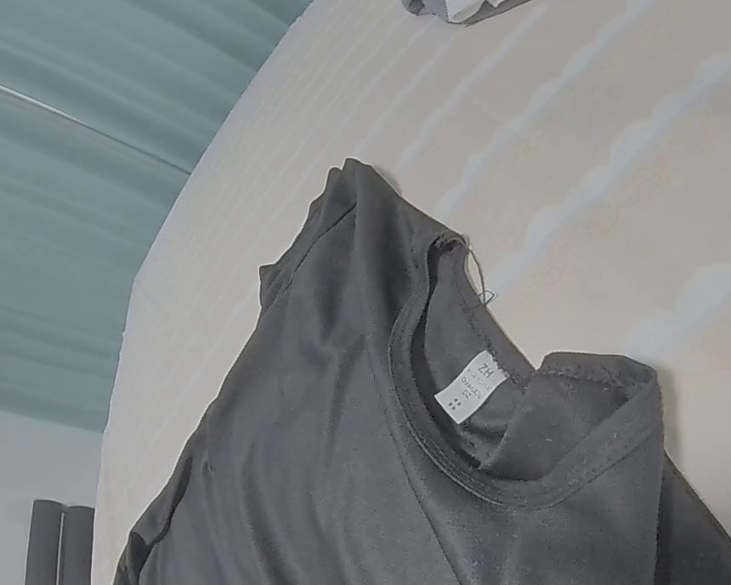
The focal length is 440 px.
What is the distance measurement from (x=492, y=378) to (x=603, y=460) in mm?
72

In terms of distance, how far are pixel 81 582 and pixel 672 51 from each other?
254.4 centimetres

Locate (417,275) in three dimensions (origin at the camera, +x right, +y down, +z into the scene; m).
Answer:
(0.029, -0.010, 0.251)

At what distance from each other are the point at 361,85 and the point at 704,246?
400 mm

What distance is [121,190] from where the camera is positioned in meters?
1.53

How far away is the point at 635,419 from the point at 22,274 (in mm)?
2109

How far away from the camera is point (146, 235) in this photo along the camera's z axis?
5.485 feet

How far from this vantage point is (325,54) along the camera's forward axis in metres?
0.65

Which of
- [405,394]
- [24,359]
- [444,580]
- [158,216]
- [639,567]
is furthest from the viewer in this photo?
[24,359]

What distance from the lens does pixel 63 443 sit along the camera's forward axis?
6.886ft

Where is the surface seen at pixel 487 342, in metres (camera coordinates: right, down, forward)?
(0.055, 0.021, 0.195)

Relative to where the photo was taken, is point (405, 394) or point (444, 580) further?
point (405, 394)

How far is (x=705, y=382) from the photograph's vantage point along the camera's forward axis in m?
0.12

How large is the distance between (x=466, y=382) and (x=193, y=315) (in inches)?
20.17

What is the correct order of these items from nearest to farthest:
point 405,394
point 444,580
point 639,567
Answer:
point 639,567
point 444,580
point 405,394

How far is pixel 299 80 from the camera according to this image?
0.71 metres

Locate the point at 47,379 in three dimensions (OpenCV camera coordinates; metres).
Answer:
(-1.626, 0.347, 1.959)

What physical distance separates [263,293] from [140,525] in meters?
0.30

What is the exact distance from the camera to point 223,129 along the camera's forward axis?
112.9 cm

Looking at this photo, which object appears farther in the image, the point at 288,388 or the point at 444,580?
the point at 288,388

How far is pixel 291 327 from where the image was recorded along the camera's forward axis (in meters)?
0.33

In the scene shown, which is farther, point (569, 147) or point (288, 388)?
point (288, 388)

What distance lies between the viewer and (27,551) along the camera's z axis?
1.58 m
